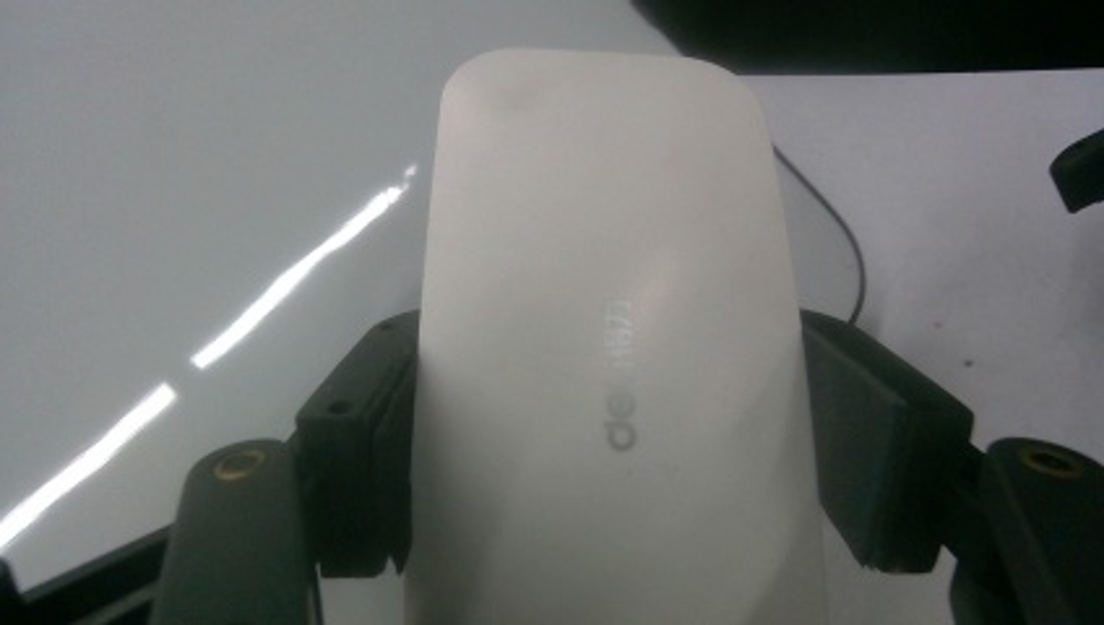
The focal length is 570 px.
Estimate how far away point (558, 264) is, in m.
0.085
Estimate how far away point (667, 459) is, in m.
0.077
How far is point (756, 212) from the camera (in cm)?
9.0
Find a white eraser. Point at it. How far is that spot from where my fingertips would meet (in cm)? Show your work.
Where the fingertips would meet: pixel (600, 350), depth: about 11.4 cm
White eraser: pixel (610, 470), depth: about 7.6 cm
Ahead = object depth - fingertip depth = 7.6 - 11.4 = -3.8 cm
Right of the fingertips: about -0.2 cm
Down from the fingertips: about 1.4 cm
Straight-line distance = sqrt(ahead^2 + right^2 + down^2) = sqrt((-3.8)^2 + (-0.2)^2 + 1.4^2) = 4.1 cm
